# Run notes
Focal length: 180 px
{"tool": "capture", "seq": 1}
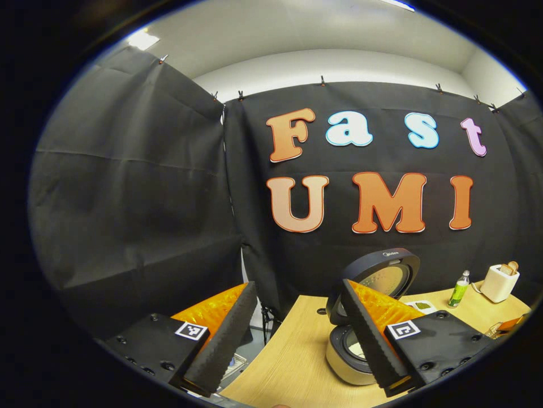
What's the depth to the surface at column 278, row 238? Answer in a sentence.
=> The surface at column 278, row 238 appears at a camera distance of 101.9 centimeters.
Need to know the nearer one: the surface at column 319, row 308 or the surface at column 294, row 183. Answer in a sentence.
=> Looking at the surface at column 319, row 308 and the surface at column 294, row 183, the camera sits closer to the surface at column 319, row 308.
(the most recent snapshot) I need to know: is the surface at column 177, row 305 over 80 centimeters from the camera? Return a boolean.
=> False
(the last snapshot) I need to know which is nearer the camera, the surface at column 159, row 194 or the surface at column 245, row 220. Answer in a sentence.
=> Of the surface at column 245, row 220 and the surface at column 159, row 194, the one nearer the lens is the surface at column 159, row 194.
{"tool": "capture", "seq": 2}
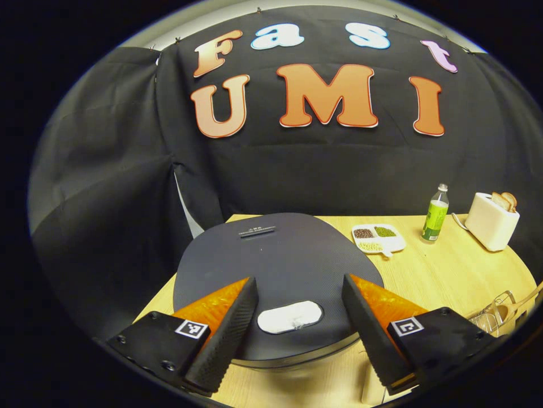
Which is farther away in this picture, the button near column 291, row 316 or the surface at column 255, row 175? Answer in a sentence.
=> Of the two, the button near column 291, row 316 and the surface at column 255, row 175, the farther is the surface at column 255, row 175.
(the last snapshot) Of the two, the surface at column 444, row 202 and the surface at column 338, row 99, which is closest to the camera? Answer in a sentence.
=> Of the surface at column 444, row 202 and the surface at column 338, row 99, the camera is closer to the surface at column 444, row 202.
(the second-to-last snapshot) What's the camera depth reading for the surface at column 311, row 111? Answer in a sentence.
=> Looking through the camera, the surface at column 311, row 111 is about 88.4 centimeters away.
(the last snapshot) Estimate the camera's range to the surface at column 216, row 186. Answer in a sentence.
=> The scene depth at the surface at column 216, row 186 is 97.8 centimeters.
